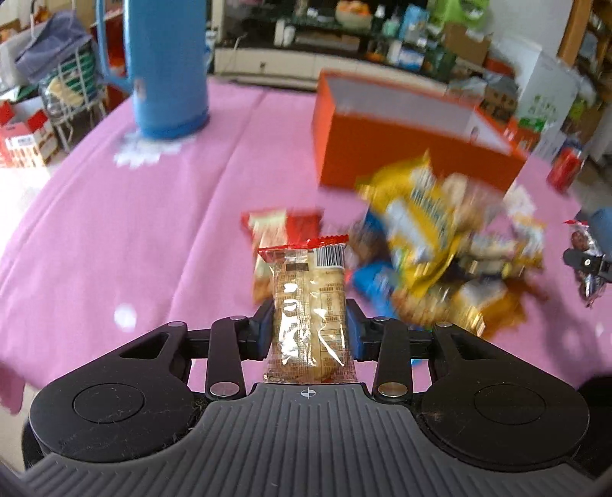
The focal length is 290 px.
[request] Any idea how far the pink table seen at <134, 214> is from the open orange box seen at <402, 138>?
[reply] 311 millimetres.
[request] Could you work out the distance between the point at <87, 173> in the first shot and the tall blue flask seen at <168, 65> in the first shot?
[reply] 194 millimetres.
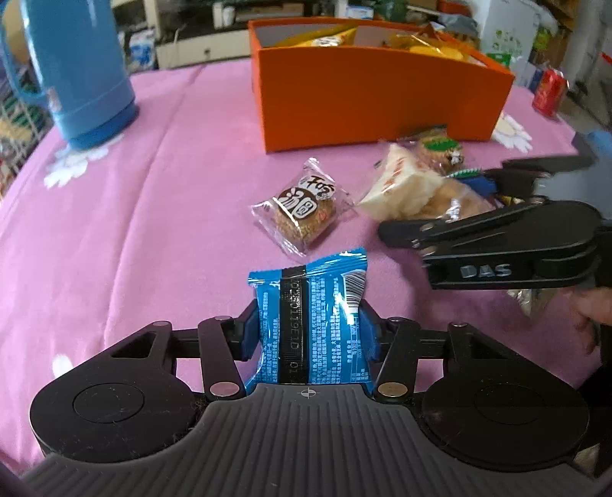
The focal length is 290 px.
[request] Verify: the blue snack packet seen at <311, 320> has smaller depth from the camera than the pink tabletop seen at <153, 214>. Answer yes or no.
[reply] Yes.
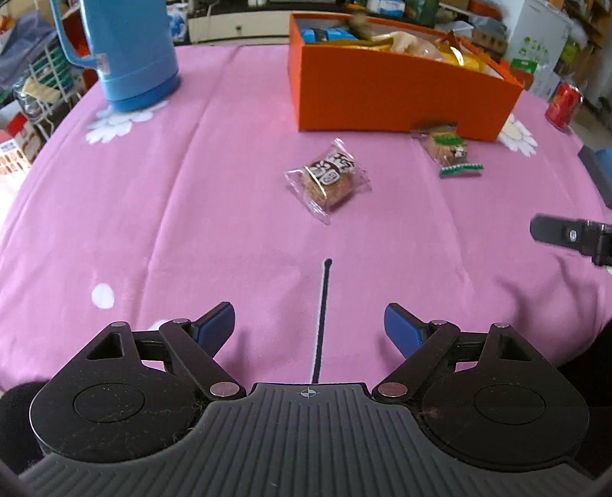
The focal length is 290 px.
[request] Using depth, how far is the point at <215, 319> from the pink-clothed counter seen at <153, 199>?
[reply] 179 millimetres.
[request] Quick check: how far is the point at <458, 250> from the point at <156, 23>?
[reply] 459 millimetres.
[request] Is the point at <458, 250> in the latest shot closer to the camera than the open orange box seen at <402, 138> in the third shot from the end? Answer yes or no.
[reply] Yes.
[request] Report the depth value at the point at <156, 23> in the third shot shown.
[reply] 260 millimetres.
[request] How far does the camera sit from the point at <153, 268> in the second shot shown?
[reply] 183 millimetres.
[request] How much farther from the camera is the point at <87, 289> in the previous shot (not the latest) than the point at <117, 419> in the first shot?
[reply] 126 millimetres.
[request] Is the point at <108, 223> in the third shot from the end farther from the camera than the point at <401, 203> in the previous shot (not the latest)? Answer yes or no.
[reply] Yes.
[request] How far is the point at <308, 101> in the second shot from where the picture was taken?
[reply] 223 millimetres.
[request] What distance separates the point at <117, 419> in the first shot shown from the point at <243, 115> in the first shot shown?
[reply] 487 millimetres.
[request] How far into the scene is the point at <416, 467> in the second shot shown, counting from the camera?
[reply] 37 millimetres.
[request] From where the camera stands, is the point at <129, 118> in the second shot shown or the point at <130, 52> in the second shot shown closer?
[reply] The point at <129, 118> in the second shot shown.
